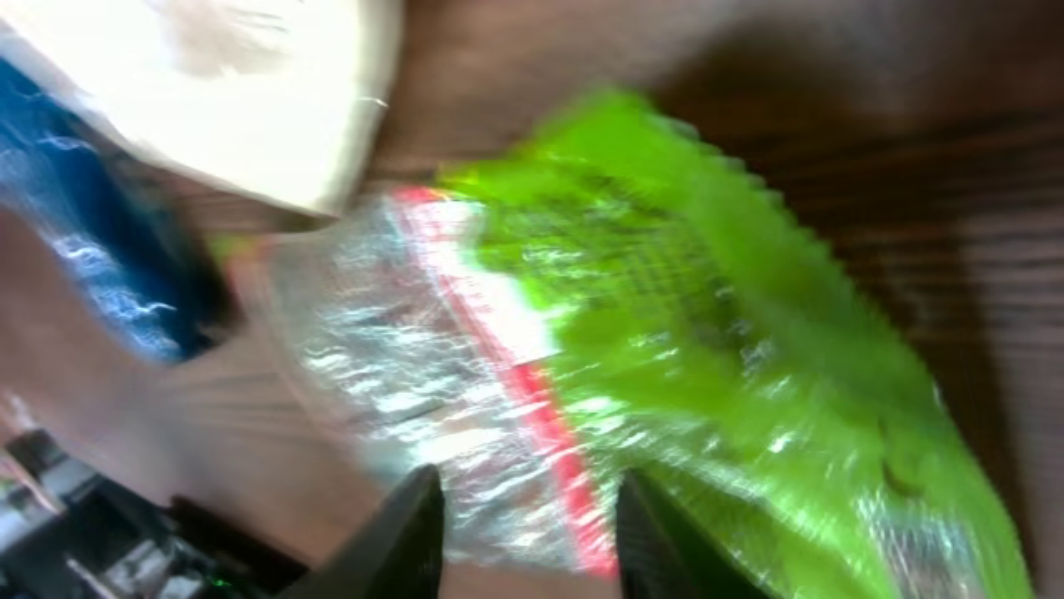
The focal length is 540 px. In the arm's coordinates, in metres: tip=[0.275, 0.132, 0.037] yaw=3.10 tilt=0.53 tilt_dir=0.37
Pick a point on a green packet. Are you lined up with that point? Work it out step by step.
Green packet: pixel (704, 396)
Going straight down, the gripper lands at: (626, 334)
Offset right in the picture ≈ 0.023 m
Offset up in the picture ≈ 0.009 m, after correcting for the viewing angle (in raw pixels, the point is below the landing spot)
Picture right, in the arm's axes = (cos(yaw), sin(yaw)) = (cos(3.10), sin(3.10)) = (-0.999, 0.042)
Picture up, in the arm's axes = (-sin(yaw), cos(yaw)) = (-0.042, -0.999)
Move = offset right × picture right + offset up × picture up = 0.023 × (-0.999, 0.042) + 0.009 × (-0.042, -0.999) = (-0.023, -0.008) m
New position = tip + move = (0.275, 0.132) + (-0.023, -0.008) = (0.252, 0.124) m
Distance to move = √((-0.023)² + (-0.008)²) = 0.024 m
Lined up (within 0.02 m)? 0.024 ≥ 0.02, so no
